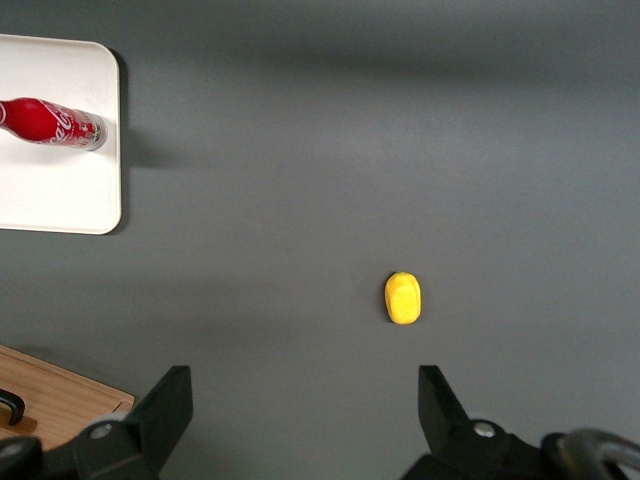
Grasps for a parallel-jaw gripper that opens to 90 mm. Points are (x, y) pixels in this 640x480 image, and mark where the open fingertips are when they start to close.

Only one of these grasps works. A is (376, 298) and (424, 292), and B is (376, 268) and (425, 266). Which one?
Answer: A

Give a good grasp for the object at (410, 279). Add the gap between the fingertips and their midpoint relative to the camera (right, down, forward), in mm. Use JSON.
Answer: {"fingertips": [[377, 296], [423, 294]], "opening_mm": 70, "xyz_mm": [116, 84, 592]}

